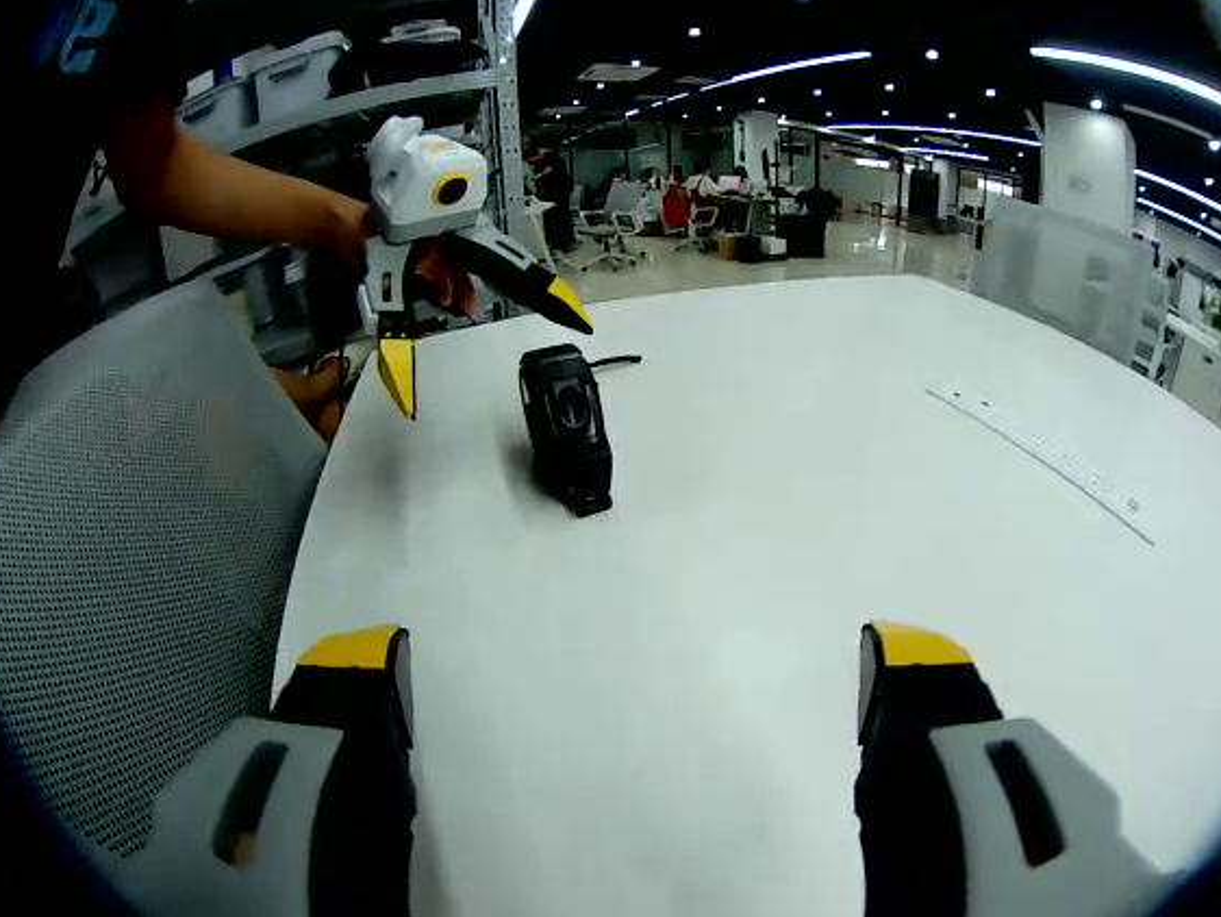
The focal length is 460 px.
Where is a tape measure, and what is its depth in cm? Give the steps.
Pixel: (568, 429)
Opposite edges: (550, 346), (584, 514)
Apparent span = √((584 − 550)² + (514 − 346)²) = 171 px
Real span ≈ 10.9 cm
Distance from the camera = focal length × real span ÷ apparent span = 460 × 10.9 ÷ 171 = 29.3 cm
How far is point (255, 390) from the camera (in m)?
0.277
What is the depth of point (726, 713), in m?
0.164
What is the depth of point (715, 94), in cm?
521.2
